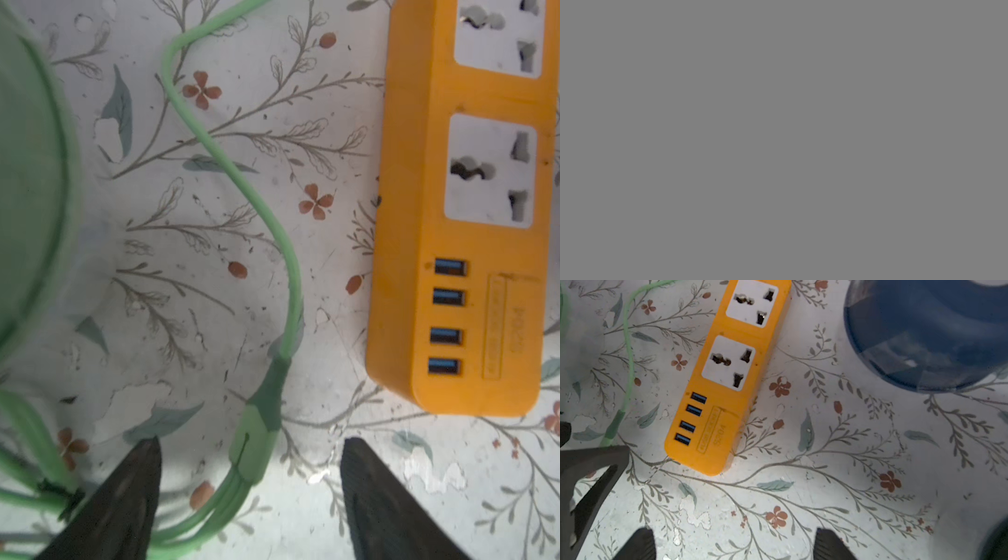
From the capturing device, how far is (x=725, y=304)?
20.9 centimetres

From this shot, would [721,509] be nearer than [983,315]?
No

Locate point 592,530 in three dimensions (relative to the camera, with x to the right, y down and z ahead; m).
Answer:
(-0.163, 0.088, 0.218)

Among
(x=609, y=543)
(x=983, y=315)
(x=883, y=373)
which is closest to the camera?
(x=983, y=315)

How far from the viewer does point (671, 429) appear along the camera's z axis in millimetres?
199

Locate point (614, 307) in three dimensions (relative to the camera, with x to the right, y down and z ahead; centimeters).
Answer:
(-16.7, -10.3, 23.7)

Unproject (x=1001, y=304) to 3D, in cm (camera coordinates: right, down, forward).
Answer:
(8.6, -4.5, 12.5)

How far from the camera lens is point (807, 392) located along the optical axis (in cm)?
23.5

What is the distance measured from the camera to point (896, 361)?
15.5cm

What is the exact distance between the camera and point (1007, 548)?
0.536ft

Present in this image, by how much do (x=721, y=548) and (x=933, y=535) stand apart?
15.5 centimetres

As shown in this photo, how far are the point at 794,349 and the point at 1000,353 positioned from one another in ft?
0.447

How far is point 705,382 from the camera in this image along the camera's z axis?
7.97 inches

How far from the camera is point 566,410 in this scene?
0.226 m

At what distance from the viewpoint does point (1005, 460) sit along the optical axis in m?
0.235

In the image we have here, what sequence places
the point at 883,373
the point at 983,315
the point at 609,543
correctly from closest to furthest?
the point at 983,315, the point at 883,373, the point at 609,543

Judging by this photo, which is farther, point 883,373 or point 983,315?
point 883,373

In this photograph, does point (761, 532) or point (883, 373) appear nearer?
point (883, 373)

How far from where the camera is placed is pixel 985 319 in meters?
0.126

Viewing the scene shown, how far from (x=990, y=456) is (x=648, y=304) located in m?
0.304

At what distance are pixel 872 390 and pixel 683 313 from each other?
17.8 cm

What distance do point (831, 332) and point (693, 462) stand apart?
0.151m

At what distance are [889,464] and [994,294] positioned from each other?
0.435 feet
